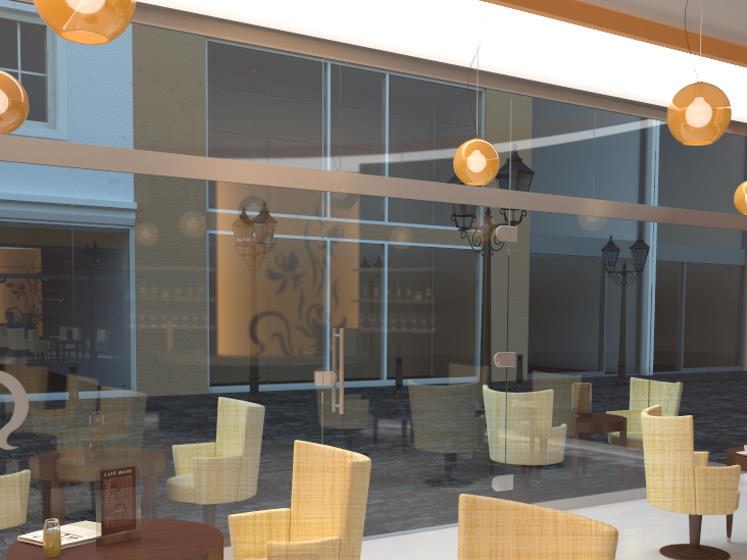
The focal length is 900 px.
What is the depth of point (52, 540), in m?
3.599
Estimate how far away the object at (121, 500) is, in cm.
386.8
